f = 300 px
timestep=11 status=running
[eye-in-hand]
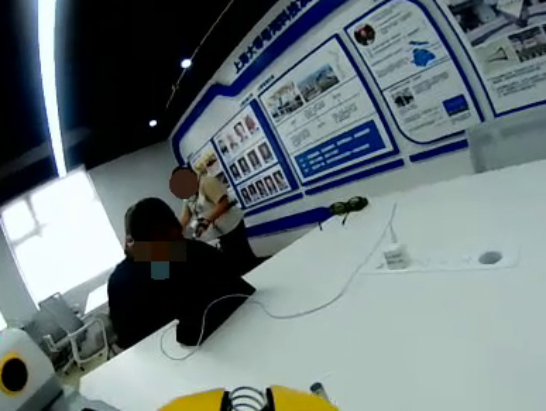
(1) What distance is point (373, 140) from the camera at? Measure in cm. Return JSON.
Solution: {"result_cm": 232.5}
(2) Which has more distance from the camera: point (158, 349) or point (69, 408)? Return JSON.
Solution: {"result": "point (158, 349)"}
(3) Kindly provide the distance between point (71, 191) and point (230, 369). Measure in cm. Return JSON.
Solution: {"result_cm": 475.8}
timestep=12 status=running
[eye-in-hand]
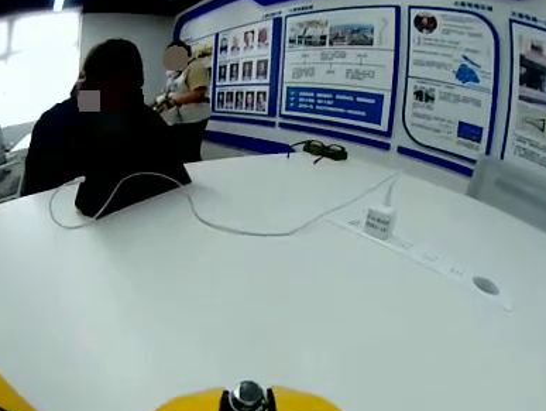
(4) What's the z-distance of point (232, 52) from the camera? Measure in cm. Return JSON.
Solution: {"result_cm": 322.4}
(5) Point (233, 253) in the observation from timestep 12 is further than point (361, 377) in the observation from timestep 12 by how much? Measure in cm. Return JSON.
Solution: {"result_cm": 15.0}
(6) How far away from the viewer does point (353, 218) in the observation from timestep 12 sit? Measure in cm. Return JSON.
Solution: {"result_cm": 45.5}
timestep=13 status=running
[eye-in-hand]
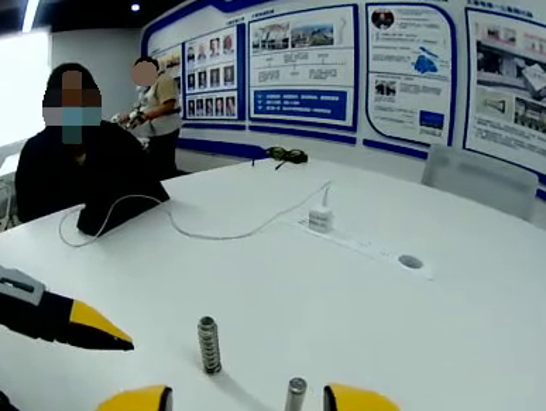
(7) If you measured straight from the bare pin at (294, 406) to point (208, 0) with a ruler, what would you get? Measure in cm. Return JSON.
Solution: {"result_cm": 387.3}
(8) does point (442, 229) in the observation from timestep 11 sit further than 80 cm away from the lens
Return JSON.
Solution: {"result": false}
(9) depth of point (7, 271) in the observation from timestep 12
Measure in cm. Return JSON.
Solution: {"result_cm": 22.8}
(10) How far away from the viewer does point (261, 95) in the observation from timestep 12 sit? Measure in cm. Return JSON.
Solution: {"result_cm": 303.4}
